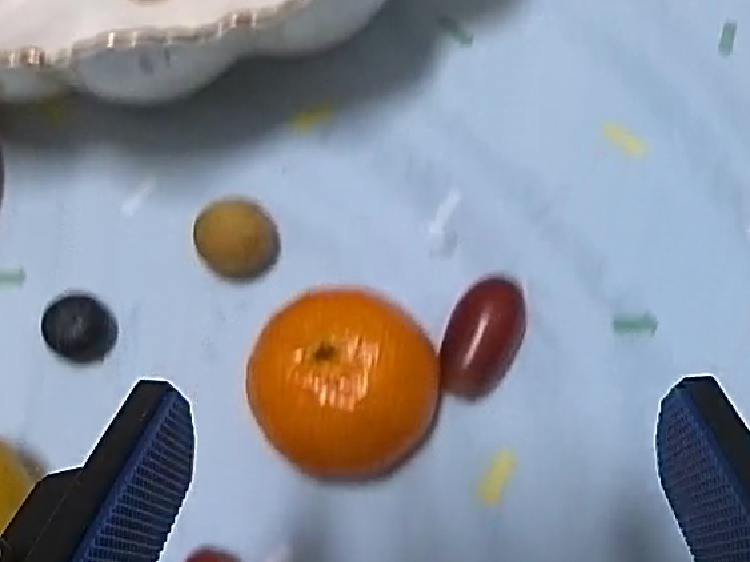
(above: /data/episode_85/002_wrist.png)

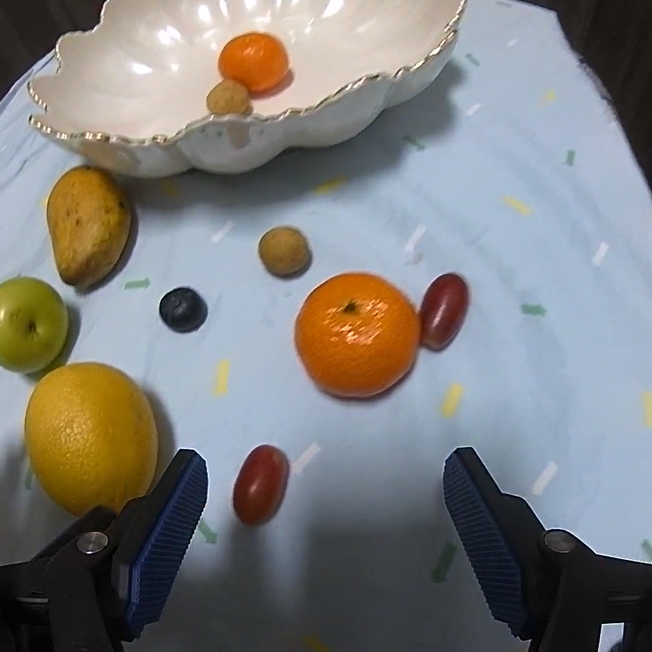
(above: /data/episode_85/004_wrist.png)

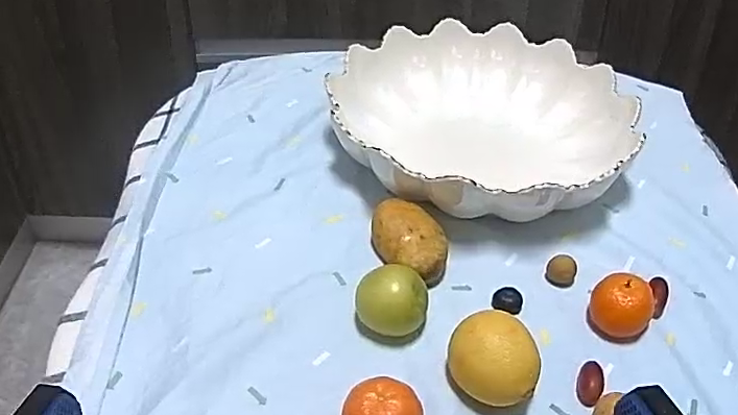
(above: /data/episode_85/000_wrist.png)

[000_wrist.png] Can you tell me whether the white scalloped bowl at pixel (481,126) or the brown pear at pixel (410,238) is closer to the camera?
the brown pear
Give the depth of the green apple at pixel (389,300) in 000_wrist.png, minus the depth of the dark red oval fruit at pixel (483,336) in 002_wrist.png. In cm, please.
19.5 cm
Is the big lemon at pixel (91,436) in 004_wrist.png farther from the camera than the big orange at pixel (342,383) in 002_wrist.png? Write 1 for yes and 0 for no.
0
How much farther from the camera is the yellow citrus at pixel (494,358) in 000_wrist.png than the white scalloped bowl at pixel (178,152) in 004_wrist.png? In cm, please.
18.4 cm
